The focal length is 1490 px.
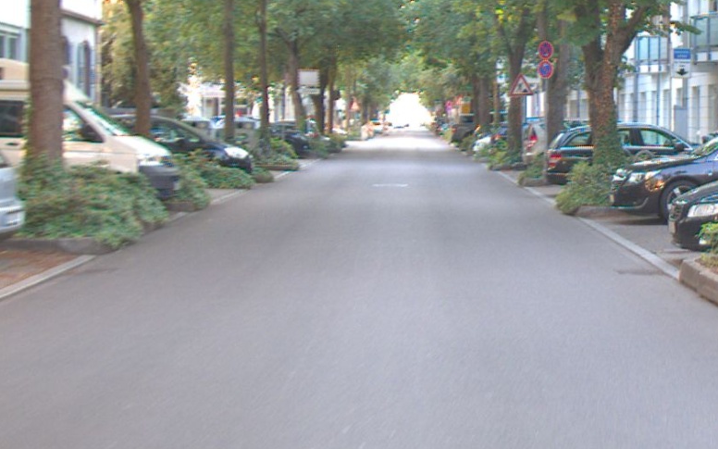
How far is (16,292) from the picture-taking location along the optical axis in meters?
14.9

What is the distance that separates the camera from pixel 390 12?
66264 millimetres

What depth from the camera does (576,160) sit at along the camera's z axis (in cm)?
3111

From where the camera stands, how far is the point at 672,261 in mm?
16877

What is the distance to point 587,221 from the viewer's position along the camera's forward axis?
23.5m

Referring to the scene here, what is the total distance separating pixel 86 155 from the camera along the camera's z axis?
24.4 m

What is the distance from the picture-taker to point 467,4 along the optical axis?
51.4 meters
